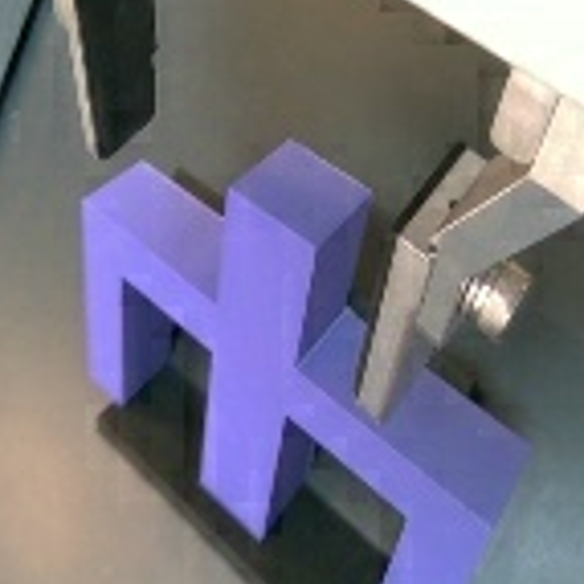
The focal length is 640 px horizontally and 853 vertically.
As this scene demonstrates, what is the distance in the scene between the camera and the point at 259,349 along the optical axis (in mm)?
195

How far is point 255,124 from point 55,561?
18.3 centimetres

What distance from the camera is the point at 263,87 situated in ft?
0.94

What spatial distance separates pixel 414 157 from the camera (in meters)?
0.26

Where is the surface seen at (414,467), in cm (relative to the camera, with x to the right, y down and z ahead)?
(3.3, 3.6, 17.6)

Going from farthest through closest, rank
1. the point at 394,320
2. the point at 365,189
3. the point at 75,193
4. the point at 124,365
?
the point at 75,193
the point at 124,365
the point at 365,189
the point at 394,320

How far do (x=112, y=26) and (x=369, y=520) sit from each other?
16.3cm

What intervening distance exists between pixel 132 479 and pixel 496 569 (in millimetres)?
155

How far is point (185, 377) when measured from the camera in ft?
0.90

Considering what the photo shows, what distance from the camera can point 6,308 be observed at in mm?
321

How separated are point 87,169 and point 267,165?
0.514ft

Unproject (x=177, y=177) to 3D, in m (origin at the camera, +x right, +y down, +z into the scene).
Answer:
(-0.051, -0.038, 0.281)

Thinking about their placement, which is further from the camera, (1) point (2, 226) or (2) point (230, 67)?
(1) point (2, 226)

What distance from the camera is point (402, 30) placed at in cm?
27.1

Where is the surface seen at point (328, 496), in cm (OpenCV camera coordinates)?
(1.4, 6.0, 24.9)

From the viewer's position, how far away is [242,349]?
7.88 inches

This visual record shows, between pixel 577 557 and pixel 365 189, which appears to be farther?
pixel 577 557

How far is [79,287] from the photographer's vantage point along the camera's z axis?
12.10 inches

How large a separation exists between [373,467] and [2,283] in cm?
22.9

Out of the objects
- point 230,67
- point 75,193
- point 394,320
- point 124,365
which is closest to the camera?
point 394,320

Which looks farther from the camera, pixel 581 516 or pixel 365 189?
pixel 581 516

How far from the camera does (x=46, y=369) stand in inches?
12.13

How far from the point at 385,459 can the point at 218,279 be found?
0.06 meters
